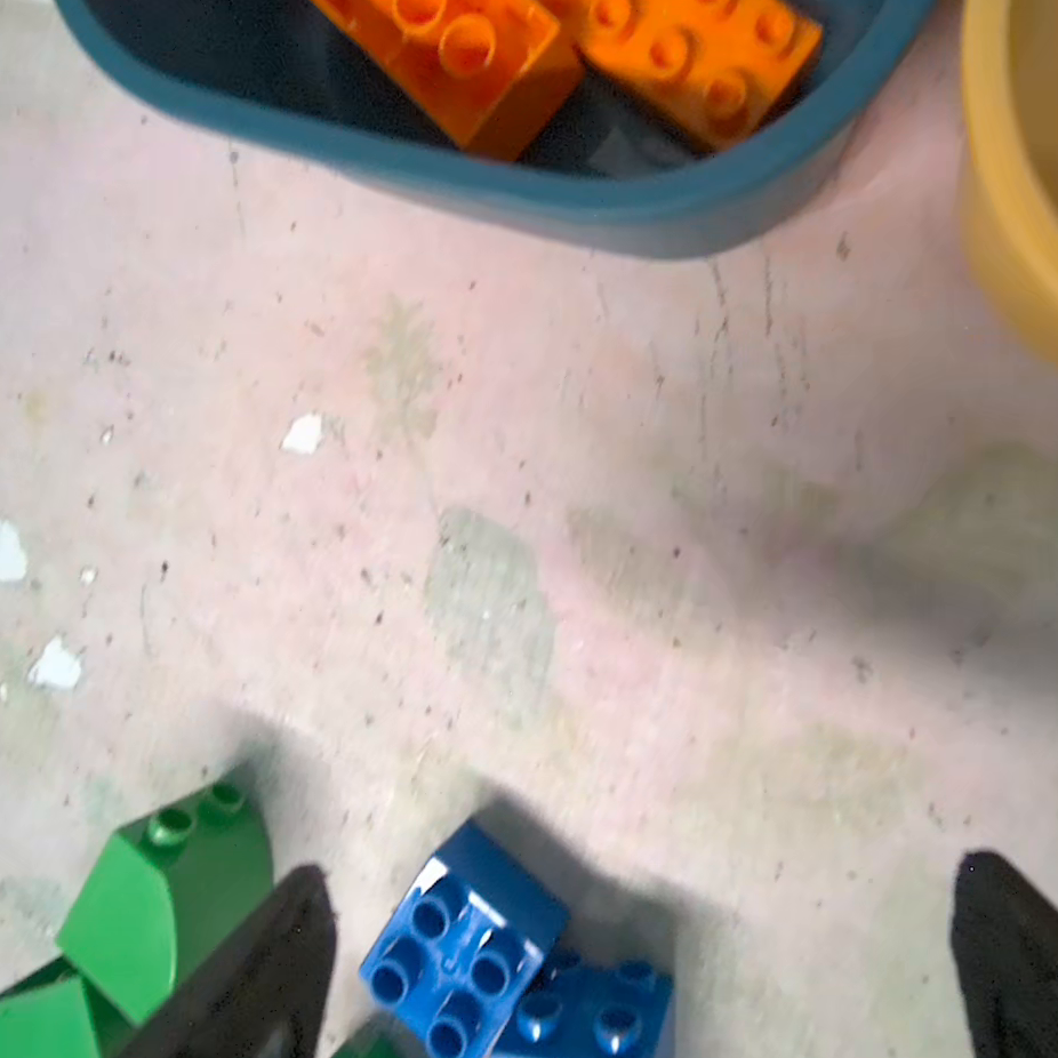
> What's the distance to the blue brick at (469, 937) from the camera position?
Roughly 163 millimetres
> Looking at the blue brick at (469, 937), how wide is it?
Roughly 31 millimetres
